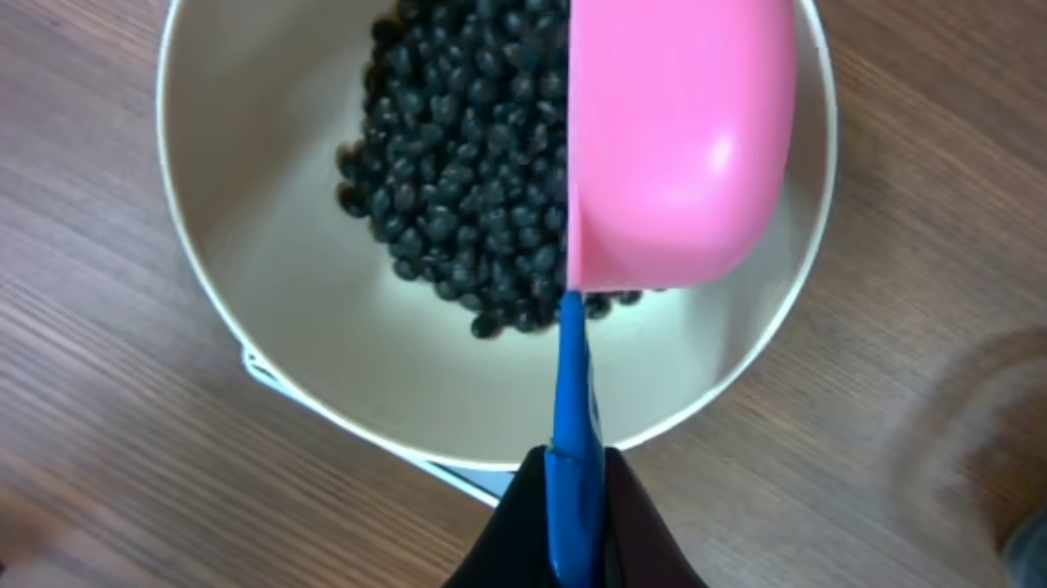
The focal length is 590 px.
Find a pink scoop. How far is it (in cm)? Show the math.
Pixel: (680, 33)
Edges: (568, 109), (791, 111)
Span in pixels = sqrt((791 - 568)**2 + (111 - 109)**2) = 223 px
True span ~ 3.8 cm
Depth = focal length * true span / span in pixels = 590 * 3.8 / 223 = 10.1 cm
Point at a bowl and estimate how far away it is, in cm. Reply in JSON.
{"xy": [441, 393], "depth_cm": 18.6}
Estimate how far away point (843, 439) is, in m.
0.264
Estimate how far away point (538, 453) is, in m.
0.086
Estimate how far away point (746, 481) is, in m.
0.273
